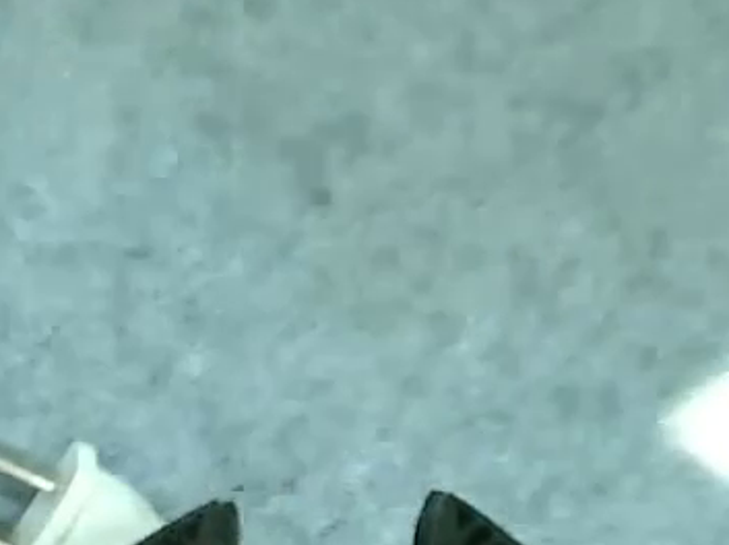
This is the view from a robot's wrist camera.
Depth reading at the white two-prong plug at column 60, row 513? Answer: Roughly 14.8 centimetres from the viewpoint.
What's the as-the-crow-flies distance from the white two-prong plug at column 60, row 513 to the spot at column 129, row 405? Answer: I'd say 2.1 centimetres.
Can you see whether the spot at column 290, row 360 or the spot at column 224, row 543 is farther from the camera? Answer: That's the spot at column 290, row 360.
